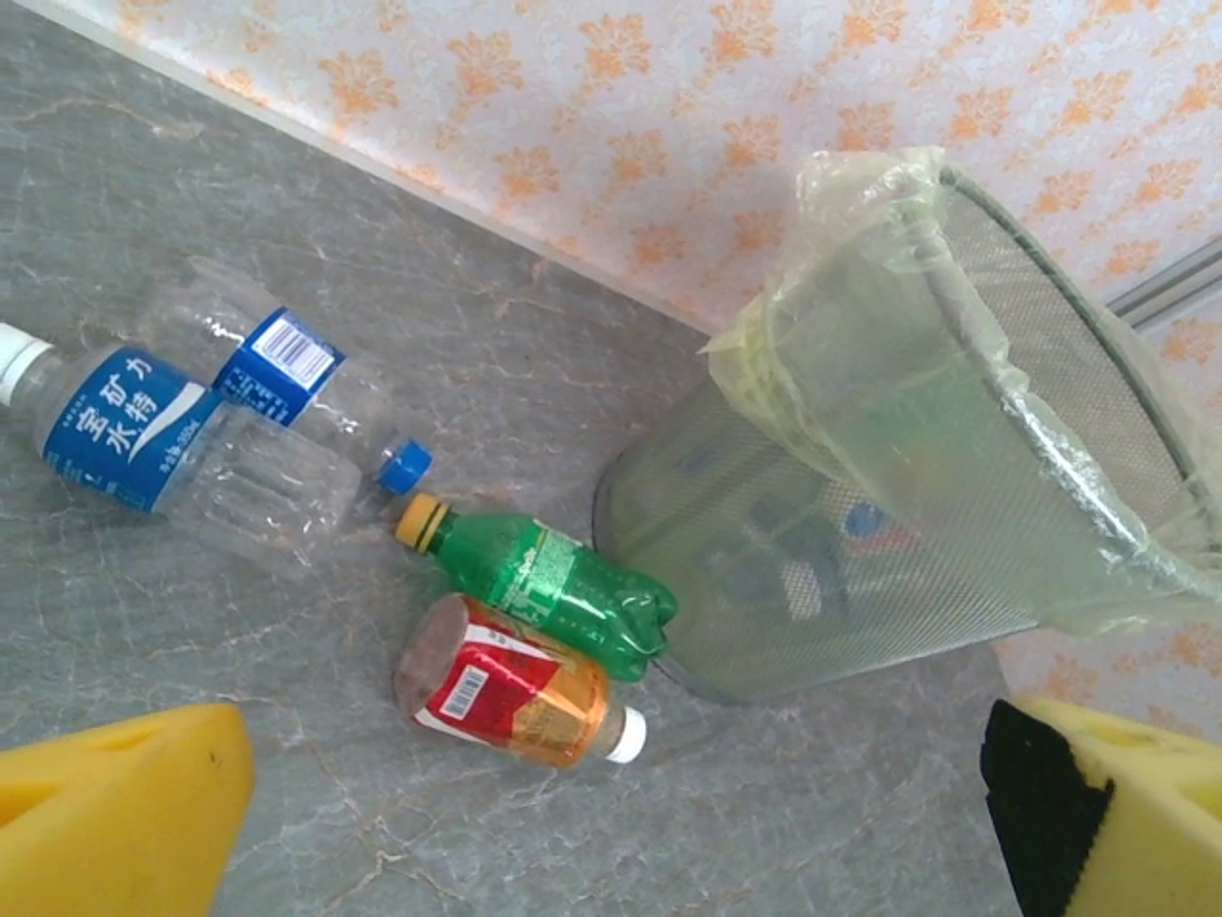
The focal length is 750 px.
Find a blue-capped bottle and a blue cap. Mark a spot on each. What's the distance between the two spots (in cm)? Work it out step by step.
Blue-capped bottle: at (218, 325), depth ≈ 36.2 cm
Blue cap: at (409, 463), depth ≈ 41.0 cm
Offset across the image ≈ 10.5 cm
Depth offset = 41.0 − 36.2 = 4.8 cm
Distance = √(offset across the image² + depth offset²) = √(10.5² + 4.8²) = 11.5 cm
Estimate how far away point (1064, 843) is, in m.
0.077
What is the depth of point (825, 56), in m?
0.565
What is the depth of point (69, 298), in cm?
37.7
